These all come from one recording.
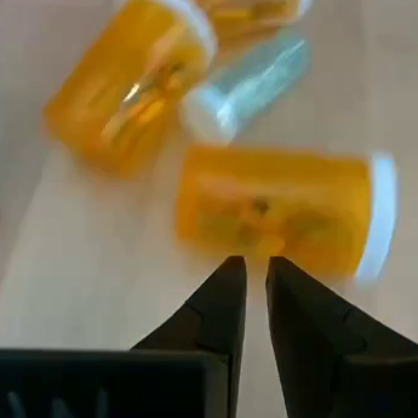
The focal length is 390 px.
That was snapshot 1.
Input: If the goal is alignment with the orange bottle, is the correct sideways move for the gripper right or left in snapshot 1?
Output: right
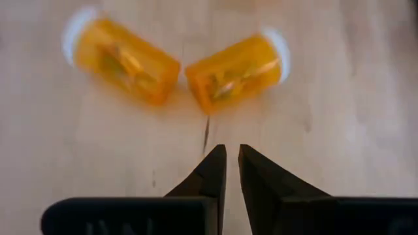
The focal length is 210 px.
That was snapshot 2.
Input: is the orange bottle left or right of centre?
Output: left
